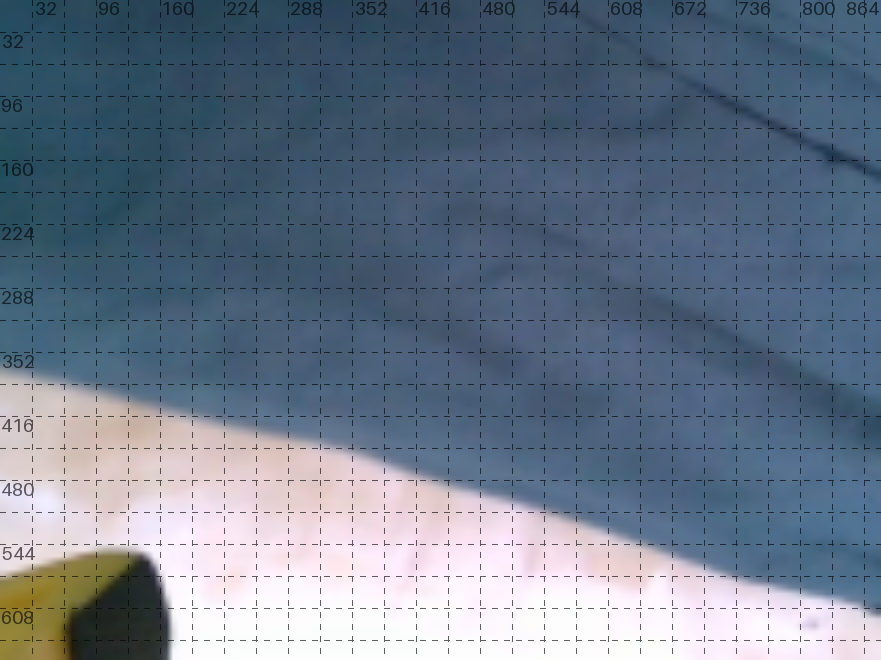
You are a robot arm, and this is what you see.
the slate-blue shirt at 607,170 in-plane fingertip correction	0.016 metres to the right; 0.006 metres up
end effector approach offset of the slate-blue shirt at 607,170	0.113 metres
